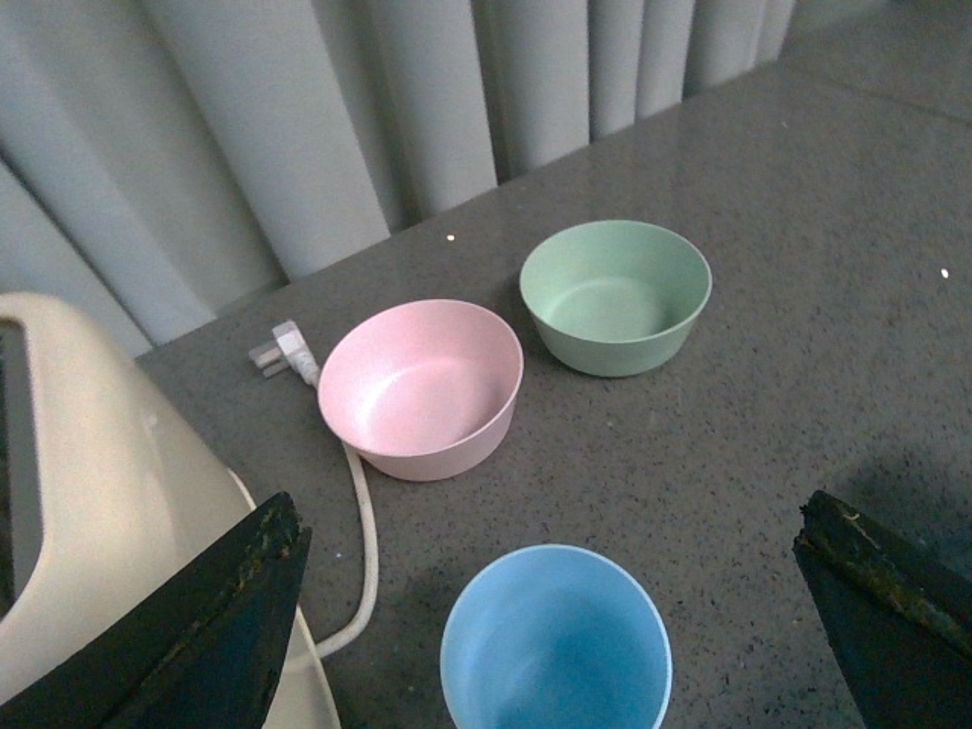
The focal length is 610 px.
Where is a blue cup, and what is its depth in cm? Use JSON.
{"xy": [555, 641], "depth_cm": 26.9}
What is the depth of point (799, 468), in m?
0.331
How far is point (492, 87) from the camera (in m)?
0.515
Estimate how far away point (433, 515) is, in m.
0.337
